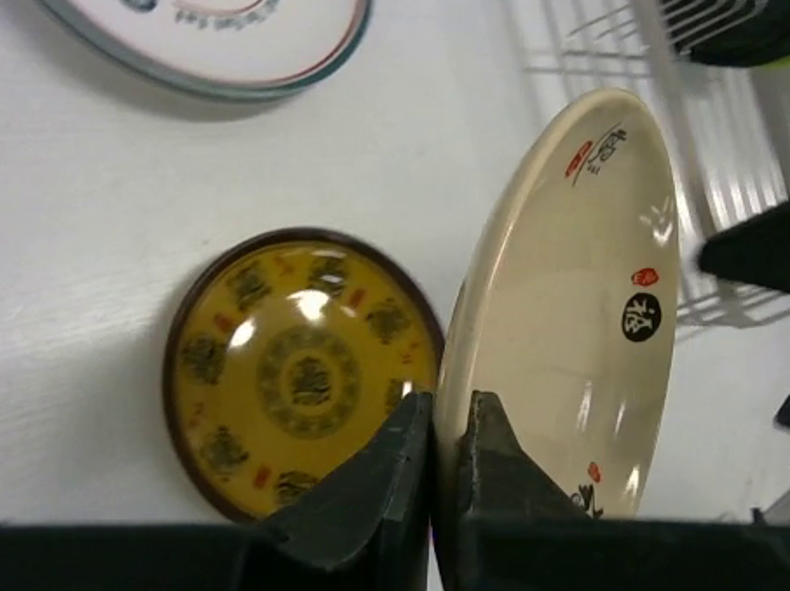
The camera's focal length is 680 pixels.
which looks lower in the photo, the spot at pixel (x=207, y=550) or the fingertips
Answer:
The spot at pixel (x=207, y=550).
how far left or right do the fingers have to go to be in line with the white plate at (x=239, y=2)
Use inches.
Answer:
4.0 inches to the left.
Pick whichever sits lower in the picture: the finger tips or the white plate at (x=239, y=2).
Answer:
The finger tips.
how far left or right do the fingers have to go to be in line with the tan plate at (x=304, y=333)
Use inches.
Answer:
2.8 inches to the left.
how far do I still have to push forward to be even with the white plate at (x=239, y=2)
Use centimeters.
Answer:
23.6 centimeters.
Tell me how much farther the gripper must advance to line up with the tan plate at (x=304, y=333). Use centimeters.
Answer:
12.2 centimeters.
